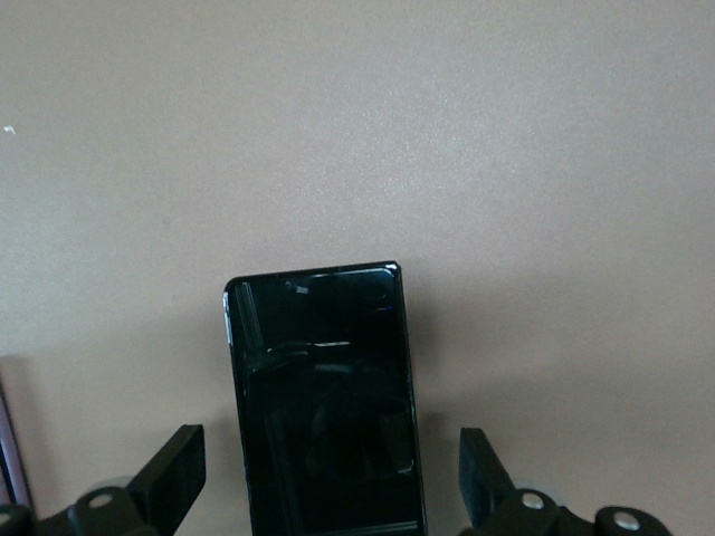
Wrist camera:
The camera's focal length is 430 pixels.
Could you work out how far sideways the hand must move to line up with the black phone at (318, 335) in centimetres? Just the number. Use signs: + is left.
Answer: 0.6
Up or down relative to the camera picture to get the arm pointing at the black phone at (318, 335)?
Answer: up
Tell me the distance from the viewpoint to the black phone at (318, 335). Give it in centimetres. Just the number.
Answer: 16.4
